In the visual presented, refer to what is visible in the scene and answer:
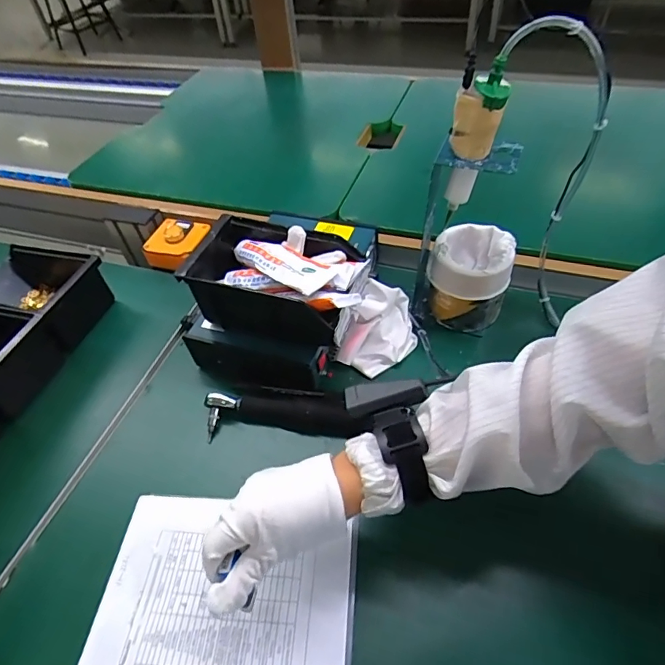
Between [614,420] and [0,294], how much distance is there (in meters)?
0.748

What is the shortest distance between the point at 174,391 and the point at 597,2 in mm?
2354

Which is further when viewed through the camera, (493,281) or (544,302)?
(544,302)

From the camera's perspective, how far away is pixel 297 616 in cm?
38.5

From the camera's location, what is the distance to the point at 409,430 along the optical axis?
36.1 centimetres

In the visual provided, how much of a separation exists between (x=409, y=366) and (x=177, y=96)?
3.078 feet

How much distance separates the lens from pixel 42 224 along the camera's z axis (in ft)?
2.879

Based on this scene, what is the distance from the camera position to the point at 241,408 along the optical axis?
19.85 inches

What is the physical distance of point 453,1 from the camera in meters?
1.931

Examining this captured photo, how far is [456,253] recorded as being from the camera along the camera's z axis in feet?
1.803

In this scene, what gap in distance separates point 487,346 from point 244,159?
0.942m

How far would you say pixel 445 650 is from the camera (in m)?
0.369

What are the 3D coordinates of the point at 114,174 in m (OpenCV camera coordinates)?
(-0.607, -0.439, 1.311)

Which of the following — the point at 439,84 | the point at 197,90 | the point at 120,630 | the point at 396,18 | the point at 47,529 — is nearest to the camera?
the point at 120,630

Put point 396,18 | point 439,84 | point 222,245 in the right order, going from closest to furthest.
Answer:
point 222,245 → point 439,84 → point 396,18

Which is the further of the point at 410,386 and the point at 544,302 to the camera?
the point at 544,302

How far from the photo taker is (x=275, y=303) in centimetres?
44.6

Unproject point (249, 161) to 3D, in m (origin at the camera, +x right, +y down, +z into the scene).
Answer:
(-0.220, -0.454, 1.253)

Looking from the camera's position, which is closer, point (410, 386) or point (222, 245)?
point (410, 386)

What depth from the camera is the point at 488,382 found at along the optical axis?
0.342 meters

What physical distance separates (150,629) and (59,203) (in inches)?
27.90

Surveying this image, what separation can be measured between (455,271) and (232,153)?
3.050ft

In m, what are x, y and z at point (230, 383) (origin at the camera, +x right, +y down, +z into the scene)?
(-0.117, 0.059, 0.537)
